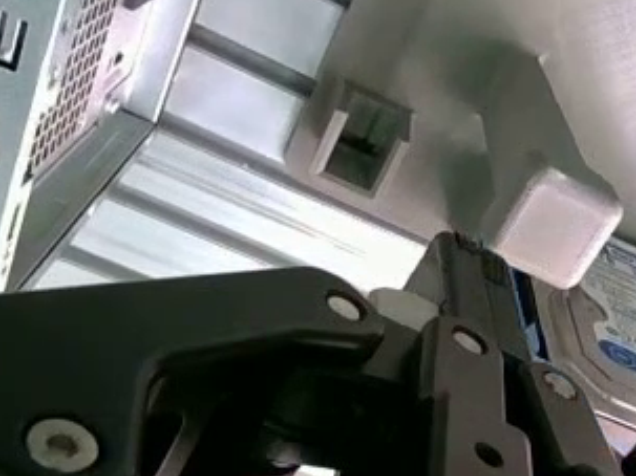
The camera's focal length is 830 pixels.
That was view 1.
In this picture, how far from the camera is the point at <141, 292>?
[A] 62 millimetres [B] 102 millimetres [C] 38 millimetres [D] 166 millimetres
[B]
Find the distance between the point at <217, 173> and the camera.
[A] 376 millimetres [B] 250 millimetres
[A]
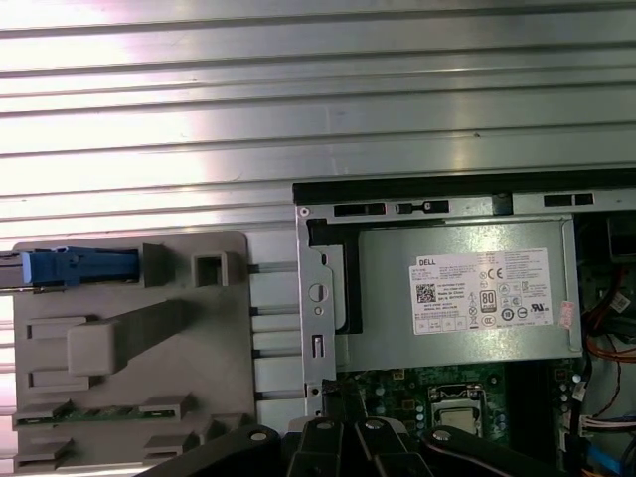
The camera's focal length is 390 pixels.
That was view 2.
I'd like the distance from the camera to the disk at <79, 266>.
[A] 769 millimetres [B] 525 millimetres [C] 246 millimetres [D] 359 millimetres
[C]
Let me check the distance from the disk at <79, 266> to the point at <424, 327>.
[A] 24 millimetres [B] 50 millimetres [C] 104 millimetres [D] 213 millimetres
[D]
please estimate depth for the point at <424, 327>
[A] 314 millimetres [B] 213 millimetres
[B]
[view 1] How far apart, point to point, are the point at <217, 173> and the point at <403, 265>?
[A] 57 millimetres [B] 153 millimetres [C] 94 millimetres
[C]
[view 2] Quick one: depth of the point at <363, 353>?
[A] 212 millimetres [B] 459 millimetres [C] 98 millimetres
[A]
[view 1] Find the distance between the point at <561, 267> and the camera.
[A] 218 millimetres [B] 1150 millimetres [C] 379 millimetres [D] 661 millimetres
[A]
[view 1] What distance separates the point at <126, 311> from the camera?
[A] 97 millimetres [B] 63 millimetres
[A]
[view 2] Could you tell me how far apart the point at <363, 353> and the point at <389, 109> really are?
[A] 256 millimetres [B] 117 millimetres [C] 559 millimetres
[A]
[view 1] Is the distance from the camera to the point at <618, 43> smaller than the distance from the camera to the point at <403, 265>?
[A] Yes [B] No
[A]
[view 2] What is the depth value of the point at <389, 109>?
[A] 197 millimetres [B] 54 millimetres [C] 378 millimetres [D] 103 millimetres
[C]
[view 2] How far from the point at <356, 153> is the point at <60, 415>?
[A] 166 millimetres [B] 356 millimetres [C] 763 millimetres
[B]
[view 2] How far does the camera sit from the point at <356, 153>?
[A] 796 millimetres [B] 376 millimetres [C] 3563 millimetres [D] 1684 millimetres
[B]
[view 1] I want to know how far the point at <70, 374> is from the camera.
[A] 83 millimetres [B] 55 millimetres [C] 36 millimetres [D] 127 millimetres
[A]
